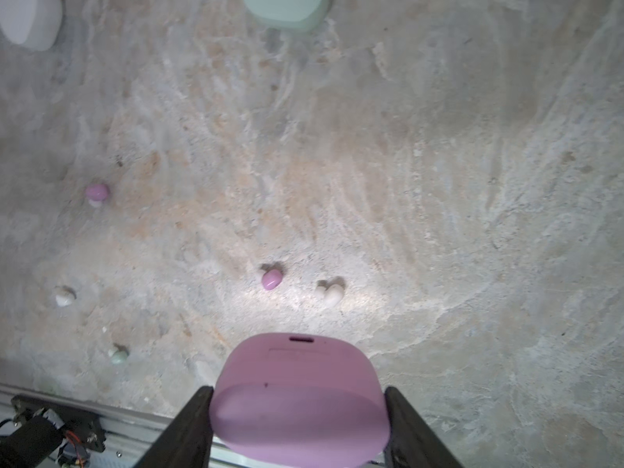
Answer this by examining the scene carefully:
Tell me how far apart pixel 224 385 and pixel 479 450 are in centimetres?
30.3

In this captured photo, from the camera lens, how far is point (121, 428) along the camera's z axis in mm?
378

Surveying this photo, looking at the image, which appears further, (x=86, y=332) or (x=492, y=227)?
(x=86, y=332)

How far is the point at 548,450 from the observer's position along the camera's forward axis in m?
0.24

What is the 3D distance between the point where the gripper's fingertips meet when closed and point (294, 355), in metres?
0.02

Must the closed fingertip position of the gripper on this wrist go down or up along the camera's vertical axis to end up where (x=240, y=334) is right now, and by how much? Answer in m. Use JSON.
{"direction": "down", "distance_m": 0.050}

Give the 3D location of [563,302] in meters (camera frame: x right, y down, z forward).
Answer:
(0.191, 0.049, 0.211)

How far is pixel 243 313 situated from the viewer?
0.27 m

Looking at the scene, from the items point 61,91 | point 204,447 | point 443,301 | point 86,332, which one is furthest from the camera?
point 86,332

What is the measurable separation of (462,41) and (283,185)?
0.502 ft

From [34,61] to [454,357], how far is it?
0.48 metres

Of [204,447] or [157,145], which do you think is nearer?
[204,447]

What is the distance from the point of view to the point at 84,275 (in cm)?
31.4

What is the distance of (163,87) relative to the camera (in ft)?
0.76

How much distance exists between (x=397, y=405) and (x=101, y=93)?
334 mm

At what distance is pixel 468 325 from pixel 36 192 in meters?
0.49

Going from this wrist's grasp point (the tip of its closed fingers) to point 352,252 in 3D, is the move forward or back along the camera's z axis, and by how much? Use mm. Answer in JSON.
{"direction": "forward", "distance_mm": 141}

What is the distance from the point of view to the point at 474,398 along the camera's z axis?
245mm

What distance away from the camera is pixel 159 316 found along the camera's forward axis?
302 millimetres

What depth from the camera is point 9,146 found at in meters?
0.29

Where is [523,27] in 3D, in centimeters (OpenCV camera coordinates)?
(13.0, -11.8, 17.9)

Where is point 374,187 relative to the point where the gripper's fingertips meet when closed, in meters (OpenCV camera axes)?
(0.055, -0.089, 0.125)

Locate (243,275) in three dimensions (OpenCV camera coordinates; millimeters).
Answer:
(-71, 41, 263)

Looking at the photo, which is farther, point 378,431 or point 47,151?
point 47,151

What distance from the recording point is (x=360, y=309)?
24.5 cm

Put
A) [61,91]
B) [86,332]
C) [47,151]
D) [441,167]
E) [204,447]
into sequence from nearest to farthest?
[204,447] < [441,167] < [61,91] < [47,151] < [86,332]

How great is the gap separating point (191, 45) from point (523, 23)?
23.5 cm
